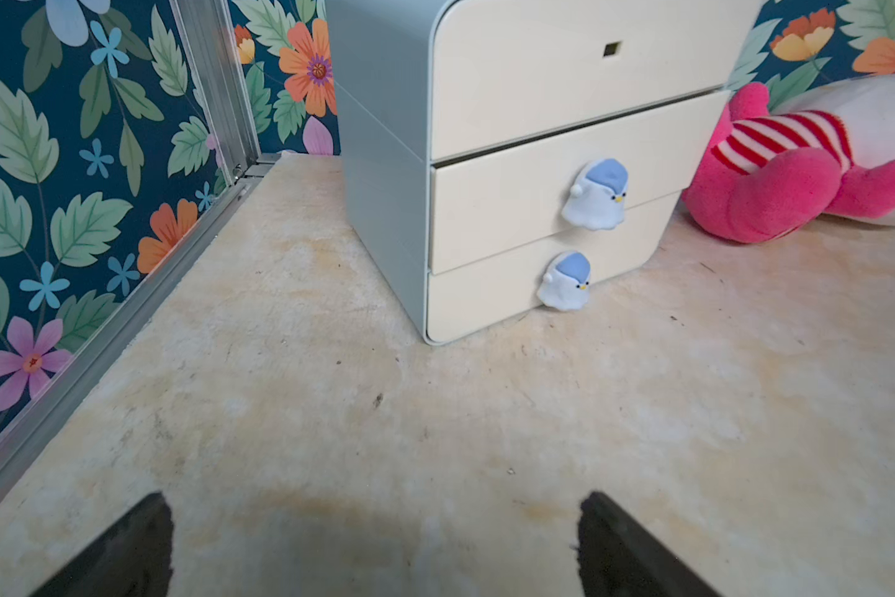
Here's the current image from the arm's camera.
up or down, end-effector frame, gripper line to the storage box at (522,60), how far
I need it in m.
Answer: To bring the jaws onto the storage box vertically in the wrist view, the gripper should travel 0.084 m up.
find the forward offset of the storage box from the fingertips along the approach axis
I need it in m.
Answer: In the gripper's forward direction, the gap from the tips to the storage box measures 0.116 m.
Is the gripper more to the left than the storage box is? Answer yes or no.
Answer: yes
